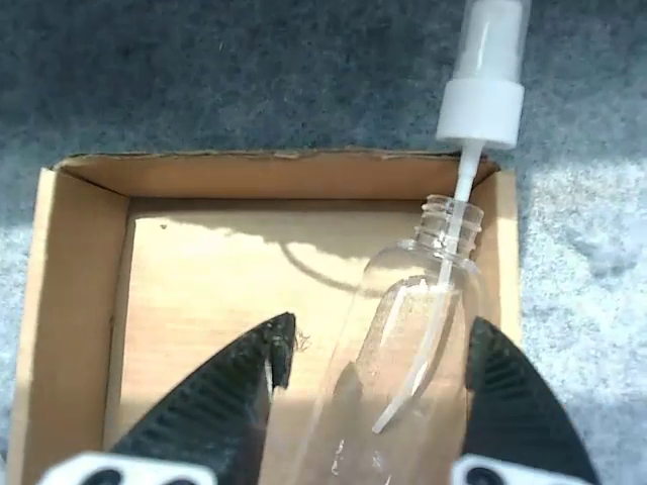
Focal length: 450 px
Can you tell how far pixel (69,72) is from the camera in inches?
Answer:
Estimated at 8.1 inches.
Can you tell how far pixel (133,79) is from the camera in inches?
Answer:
Estimated at 7.9 inches.
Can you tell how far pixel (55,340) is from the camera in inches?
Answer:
Estimated at 6.2 inches.
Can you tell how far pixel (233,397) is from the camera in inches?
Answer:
Estimated at 3.5 inches.
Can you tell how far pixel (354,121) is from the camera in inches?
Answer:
Estimated at 7.4 inches.
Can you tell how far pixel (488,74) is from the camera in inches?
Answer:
Estimated at 5.2 inches.
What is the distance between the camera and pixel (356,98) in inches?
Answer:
It's about 7.4 inches away.
